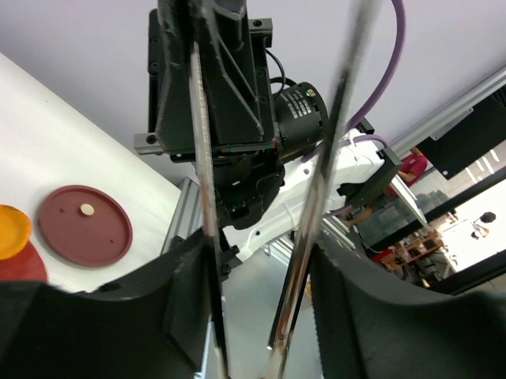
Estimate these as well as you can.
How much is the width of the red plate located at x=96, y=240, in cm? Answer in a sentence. The breadth of the red plate located at x=96, y=240 is about 14.3 centimeters.
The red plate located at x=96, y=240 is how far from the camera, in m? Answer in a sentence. The distance between the lens and the red plate located at x=96, y=240 is 0.481 meters.
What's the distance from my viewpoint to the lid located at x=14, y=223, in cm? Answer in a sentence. Along the camera's viewing axis, the lid located at x=14, y=223 is 35.7 centimeters out.
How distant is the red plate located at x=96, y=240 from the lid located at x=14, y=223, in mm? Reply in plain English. Straight-line distance, the lid located at x=14, y=223 to the red plate located at x=96, y=240: 135 millimeters.
